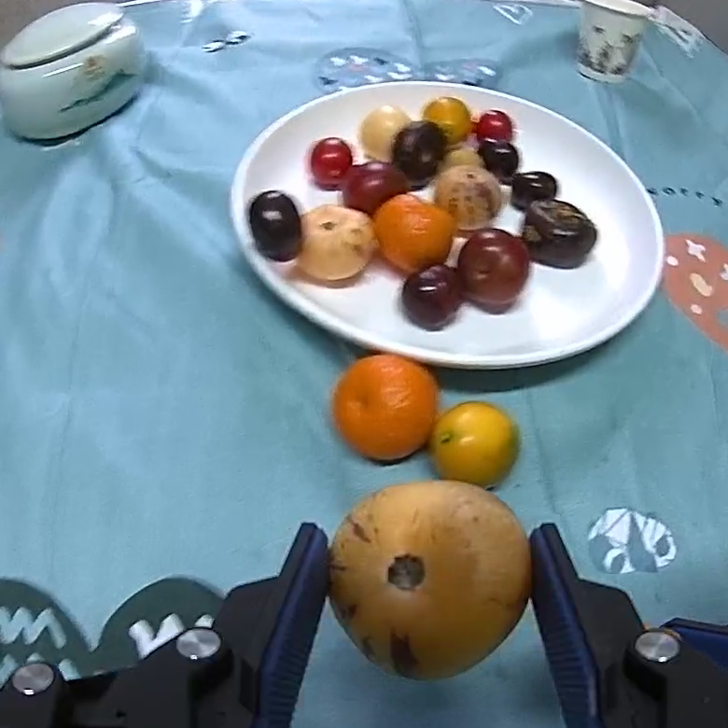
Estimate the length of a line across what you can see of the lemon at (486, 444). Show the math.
Actual size ≈ 3.8 cm
Edge pixels: (431, 433), (518, 451)
Apparent size = √((518 − 431)² + (451 − 433)²) = 89 px
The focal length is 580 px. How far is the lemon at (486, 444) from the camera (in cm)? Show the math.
Depth = focal length × actual size / apparent size = 580 × 3.8 / 89 = 24.8 cm
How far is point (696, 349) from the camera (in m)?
0.316
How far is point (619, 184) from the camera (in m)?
0.350
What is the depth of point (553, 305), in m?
0.311
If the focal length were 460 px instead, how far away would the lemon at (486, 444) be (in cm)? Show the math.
Depth = focal length × actual size / apparent size = 460 × 3.8 / 89 = 19.6 cm
